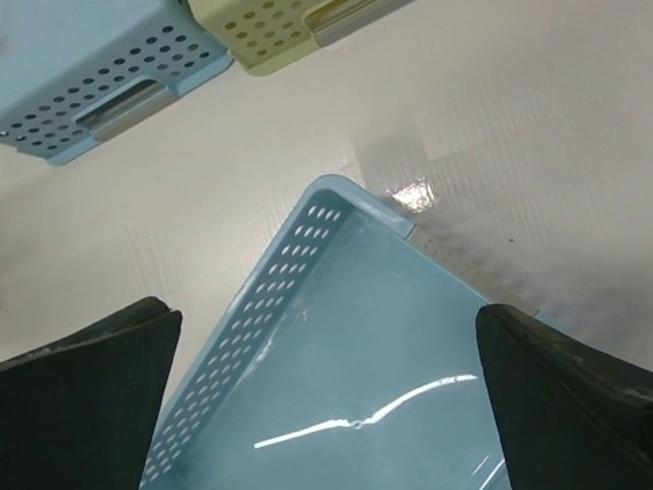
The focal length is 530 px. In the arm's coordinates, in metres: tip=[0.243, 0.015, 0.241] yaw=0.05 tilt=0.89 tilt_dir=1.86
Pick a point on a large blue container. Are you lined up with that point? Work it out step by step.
Large blue container: pixel (326, 443)
Spot straight below the gripper: (426, 264)
Offset right in the picture ~ -0.073 m
Offset up in the picture ~ -0.136 m
Picture right, in the arm's axes = (cos(yaw), sin(yaw)) = (cos(0.05), sin(0.05)) = (0.999, 0.050)
Picture up, in the arm's axes = (-sin(yaw), cos(yaw)) = (-0.050, 0.999)
Move = offset right * picture right + offset up * picture up = -0.073 * (0.999, 0.050) + (-0.136) * (-0.050, 0.999) = (-0.066, -0.140) m
Target = tip + move = (0.243, 0.015) + (-0.066, -0.140) = (0.177, -0.125) m
Length of the move = sqrt((-0.066)**2 + (-0.140)**2) = 0.155 m
Lined up (within 0.02 m)? 0.155 >= 0.02, so no
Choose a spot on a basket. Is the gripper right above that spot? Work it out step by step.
Basket: pixel (84, 40)
Spot straight below the gripper: (426, 264)
Offset right in the picture ~ -0.220 m
Offset up in the picture ~ 0.153 m
Picture right, in the arm's axes = (cos(yaw), sin(yaw)) = (cos(0.05), sin(0.05)) = (0.999, 0.050)
Picture up, in the arm's axes = (-sin(yaw), cos(yaw)) = (-0.050, 0.999)
Move = offset right * picture right + offset up * picture up = -0.220 * (0.999, 0.050) + 0.153 * (-0.050, 0.999) = (-0.227, 0.142) m
Target = tip + move = (0.243, 0.015) + (-0.227, 0.142) = (0.016, 0.157) m
Length of the move = sqrt((-0.227)**2 + 0.142**2) = 0.268 m
Lined up (within 0.02 m)? 0.268 >= 0.02, so no
